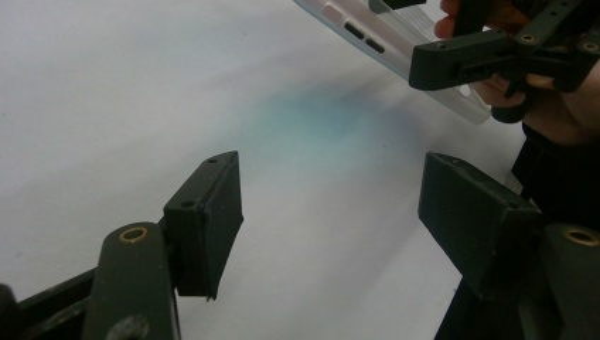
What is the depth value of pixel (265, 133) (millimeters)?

205 millimeters

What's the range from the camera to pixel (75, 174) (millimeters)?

147 millimeters

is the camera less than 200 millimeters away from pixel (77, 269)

yes

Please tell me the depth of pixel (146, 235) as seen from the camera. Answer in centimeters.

6.7 centimeters

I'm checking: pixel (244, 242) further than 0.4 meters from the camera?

no

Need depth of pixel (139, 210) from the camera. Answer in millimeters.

154 millimeters

